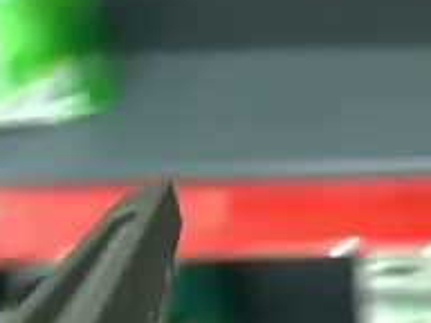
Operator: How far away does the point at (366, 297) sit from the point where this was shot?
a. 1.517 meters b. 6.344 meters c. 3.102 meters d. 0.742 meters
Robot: d. 0.742 meters
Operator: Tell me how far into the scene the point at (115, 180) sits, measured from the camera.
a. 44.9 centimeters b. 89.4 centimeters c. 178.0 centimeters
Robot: a. 44.9 centimeters
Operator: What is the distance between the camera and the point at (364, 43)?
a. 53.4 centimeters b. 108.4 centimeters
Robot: a. 53.4 centimeters
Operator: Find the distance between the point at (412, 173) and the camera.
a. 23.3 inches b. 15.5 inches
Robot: b. 15.5 inches
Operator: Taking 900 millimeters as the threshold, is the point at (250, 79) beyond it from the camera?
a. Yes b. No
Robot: b. No
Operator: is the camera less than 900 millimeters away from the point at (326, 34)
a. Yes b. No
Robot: a. Yes
